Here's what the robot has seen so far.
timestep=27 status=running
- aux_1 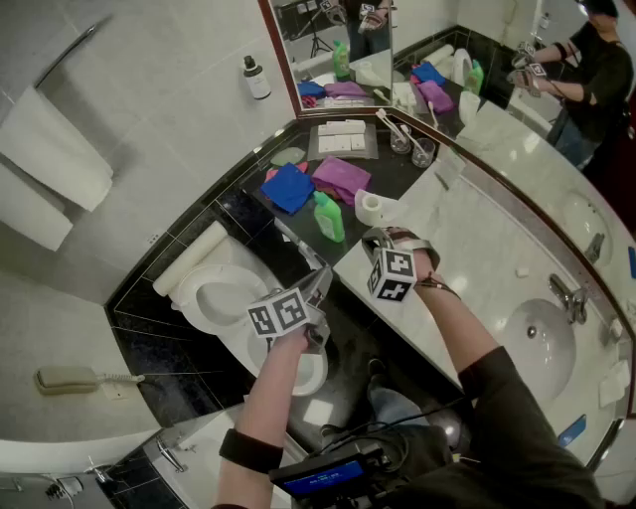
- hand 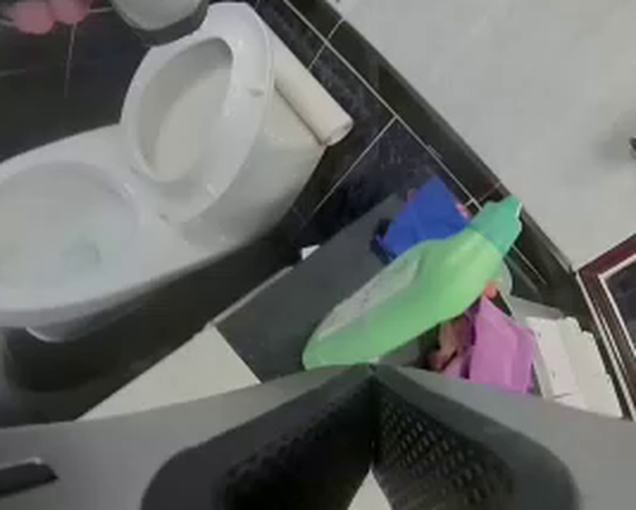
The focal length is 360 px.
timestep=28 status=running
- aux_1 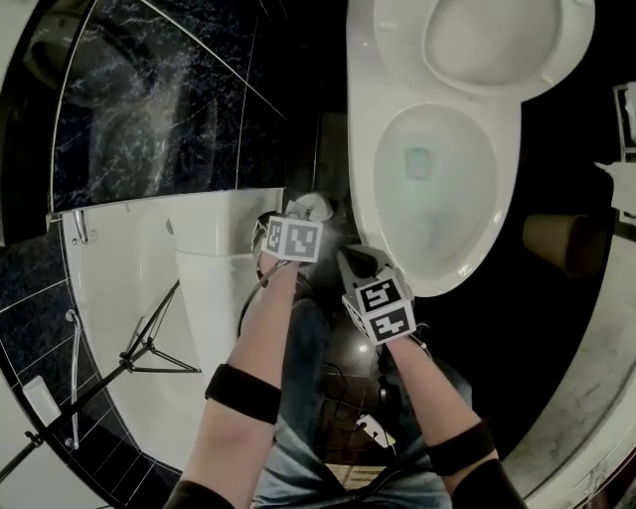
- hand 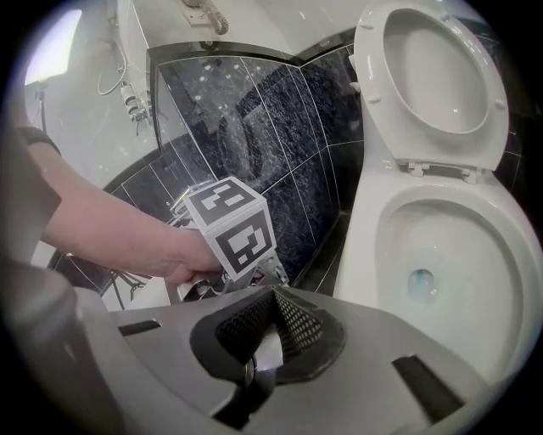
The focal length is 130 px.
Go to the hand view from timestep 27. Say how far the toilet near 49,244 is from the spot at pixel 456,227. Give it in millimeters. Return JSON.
{"result_mm": 934}

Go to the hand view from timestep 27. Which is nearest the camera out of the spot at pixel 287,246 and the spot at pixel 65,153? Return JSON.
{"result": "spot at pixel 65,153"}

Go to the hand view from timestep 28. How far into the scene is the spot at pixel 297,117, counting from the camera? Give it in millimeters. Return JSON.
{"result_mm": 393}

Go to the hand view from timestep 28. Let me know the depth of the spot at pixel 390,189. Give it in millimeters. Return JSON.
{"result_mm": 203}

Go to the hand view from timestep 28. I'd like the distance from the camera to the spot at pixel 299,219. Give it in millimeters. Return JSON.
{"result_mm": 484}

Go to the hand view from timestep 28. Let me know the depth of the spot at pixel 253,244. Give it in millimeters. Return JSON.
{"result_mm": 127}

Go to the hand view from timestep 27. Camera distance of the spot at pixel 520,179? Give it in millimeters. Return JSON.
{"result_mm": 576}

